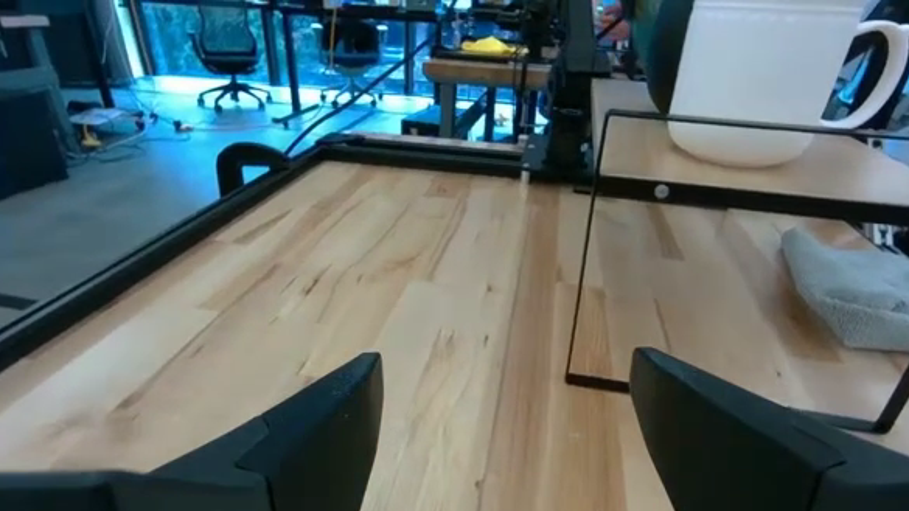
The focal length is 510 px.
How much space is there between your fingertips and the white mug? Report lengths in centimetres.
About 27.3 centimetres.
